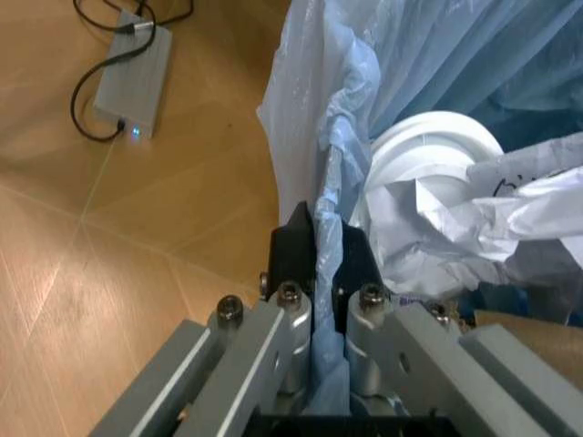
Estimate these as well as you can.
Does the spot at pixel (181, 192) fall at a range of less than 200 centimeters from the camera? True or false?
=> True.
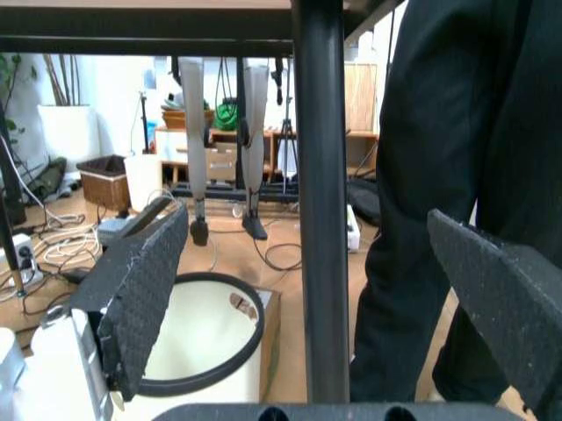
Does the spot at pixel (541, 231) fall at a range of less than 75 centimeters from the camera? True or false?
=> True.
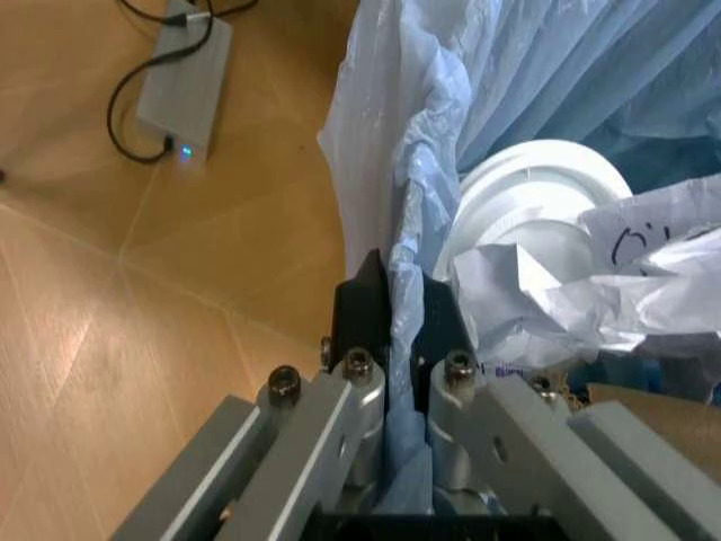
Does the spot at pixel (56, 247) fall at a range of less than 100 centimeters from the camera? True or false?
=> True.
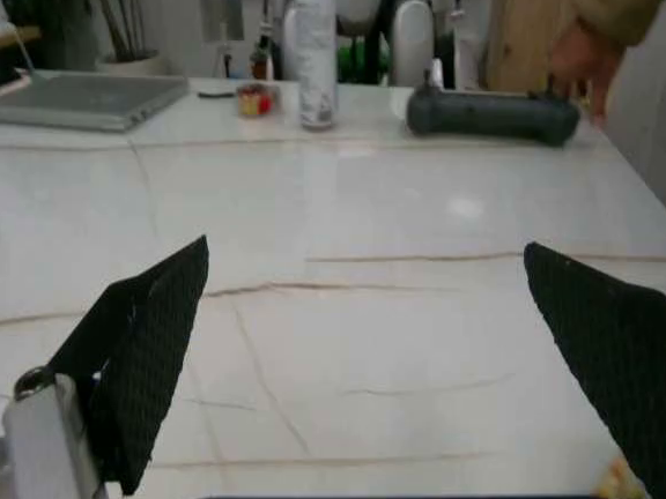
Does the spot at pixel (252, 401) fall at a range of less than 46 centimeters from the camera? True or false?
=> True.
